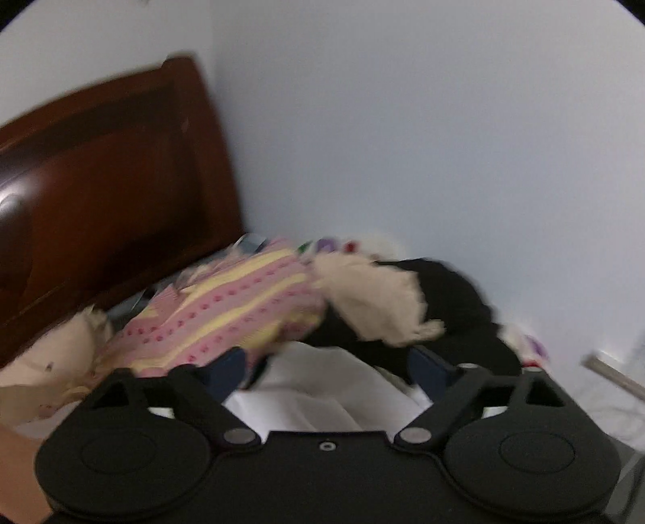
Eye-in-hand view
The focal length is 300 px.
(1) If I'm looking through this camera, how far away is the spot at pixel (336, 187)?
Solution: Roughly 53.0 cm.
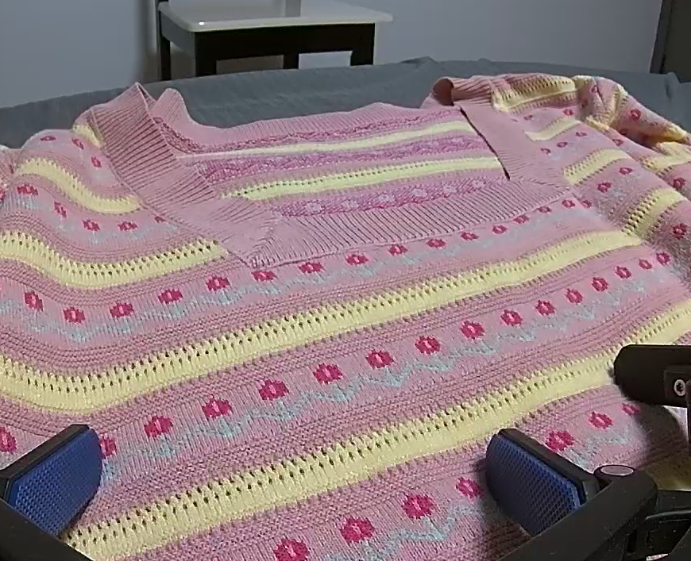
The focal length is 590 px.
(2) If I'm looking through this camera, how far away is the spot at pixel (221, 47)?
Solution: Roughly 103.5 cm.
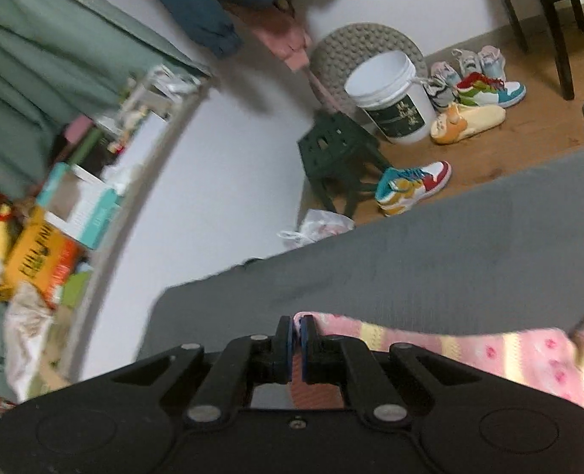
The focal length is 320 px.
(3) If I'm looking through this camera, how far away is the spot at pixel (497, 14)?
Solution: Roughly 84.5 cm.
